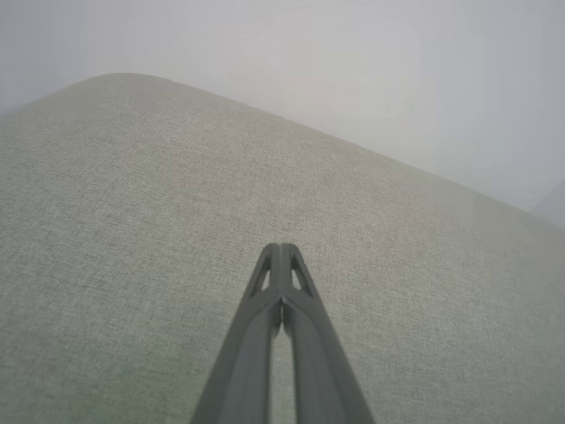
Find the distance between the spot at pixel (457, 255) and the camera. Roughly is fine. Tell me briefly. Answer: 0.27 m from the camera.
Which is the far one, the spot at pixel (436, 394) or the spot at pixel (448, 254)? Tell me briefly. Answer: The spot at pixel (448, 254) is farther.
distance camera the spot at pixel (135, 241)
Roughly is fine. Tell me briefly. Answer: Maybe 0.20 m.
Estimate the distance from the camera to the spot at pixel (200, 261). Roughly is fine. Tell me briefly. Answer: Its depth is about 0.20 m.
